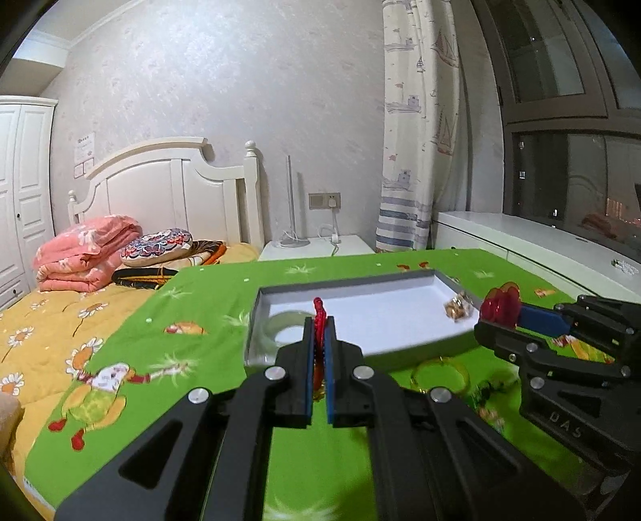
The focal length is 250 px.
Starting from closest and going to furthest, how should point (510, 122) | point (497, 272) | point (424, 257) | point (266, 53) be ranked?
point (497, 272), point (424, 257), point (510, 122), point (266, 53)

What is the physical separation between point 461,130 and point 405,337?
0.891 m

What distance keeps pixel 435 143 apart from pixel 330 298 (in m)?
0.696

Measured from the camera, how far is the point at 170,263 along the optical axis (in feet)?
2.860

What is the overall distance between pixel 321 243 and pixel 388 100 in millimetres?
793

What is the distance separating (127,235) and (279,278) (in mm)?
1202

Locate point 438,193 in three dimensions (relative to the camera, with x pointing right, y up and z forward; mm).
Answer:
(437, 250, 823)

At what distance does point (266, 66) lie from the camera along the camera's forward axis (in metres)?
1.046

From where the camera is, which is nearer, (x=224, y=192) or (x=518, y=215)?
(x=518, y=215)

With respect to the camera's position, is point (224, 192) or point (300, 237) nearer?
point (224, 192)

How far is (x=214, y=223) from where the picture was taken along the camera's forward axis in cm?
127.4

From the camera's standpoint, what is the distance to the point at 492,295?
13.6 centimetres

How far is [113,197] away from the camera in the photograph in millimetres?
1138

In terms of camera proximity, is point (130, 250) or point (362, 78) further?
point (362, 78)

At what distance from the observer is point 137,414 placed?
0.499 ft

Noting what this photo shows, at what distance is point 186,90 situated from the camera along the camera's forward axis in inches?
40.77

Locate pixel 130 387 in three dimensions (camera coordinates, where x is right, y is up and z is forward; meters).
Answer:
(-0.205, -0.136, 0.181)

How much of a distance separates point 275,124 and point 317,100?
10.37 inches

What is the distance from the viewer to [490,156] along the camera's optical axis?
81.4 cm

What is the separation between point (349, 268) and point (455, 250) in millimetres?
311

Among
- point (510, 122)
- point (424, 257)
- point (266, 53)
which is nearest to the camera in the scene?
point (424, 257)

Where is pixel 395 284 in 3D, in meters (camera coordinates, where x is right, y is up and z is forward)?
(0.118, -0.038, 0.377)

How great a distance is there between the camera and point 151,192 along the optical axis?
1.171 meters
